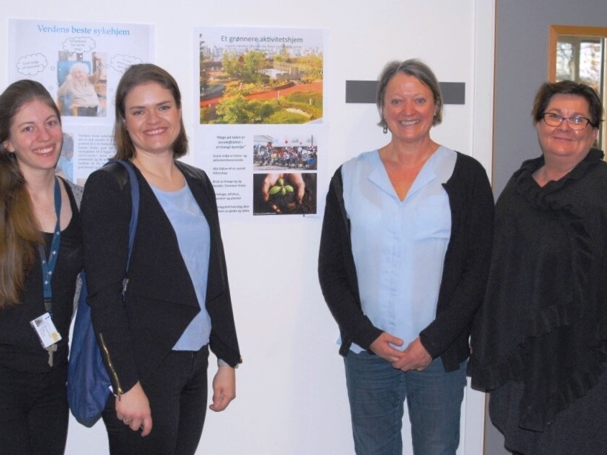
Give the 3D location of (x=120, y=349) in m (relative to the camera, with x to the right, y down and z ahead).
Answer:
(-0.46, 0.31, 1.64)

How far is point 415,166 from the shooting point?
207cm

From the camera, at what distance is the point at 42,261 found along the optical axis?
5.75ft

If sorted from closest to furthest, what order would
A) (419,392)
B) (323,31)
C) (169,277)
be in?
(169,277) < (419,392) < (323,31)

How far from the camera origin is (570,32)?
2500 mm

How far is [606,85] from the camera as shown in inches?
100

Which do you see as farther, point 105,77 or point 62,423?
point 105,77

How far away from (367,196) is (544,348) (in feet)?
2.34

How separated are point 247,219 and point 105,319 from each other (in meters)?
0.89

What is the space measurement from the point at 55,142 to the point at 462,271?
1.26 meters

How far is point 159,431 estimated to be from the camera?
5.62 ft

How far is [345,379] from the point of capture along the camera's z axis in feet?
8.36

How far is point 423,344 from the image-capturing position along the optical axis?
193cm

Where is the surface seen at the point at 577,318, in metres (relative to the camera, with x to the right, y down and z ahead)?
(0.81, 0.27, 1.91)

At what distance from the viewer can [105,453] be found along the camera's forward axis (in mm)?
2431

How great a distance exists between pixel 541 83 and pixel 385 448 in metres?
1.48

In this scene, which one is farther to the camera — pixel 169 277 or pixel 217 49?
pixel 217 49

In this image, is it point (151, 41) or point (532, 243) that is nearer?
point (532, 243)

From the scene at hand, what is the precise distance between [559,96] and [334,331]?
117 cm

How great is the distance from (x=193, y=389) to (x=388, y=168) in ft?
2.99

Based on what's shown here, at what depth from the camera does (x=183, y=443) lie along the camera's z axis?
1847 mm

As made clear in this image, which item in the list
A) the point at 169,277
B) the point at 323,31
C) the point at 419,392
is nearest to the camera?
the point at 169,277

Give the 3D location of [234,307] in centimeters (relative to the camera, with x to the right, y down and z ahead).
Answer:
(-26, 30, 246)
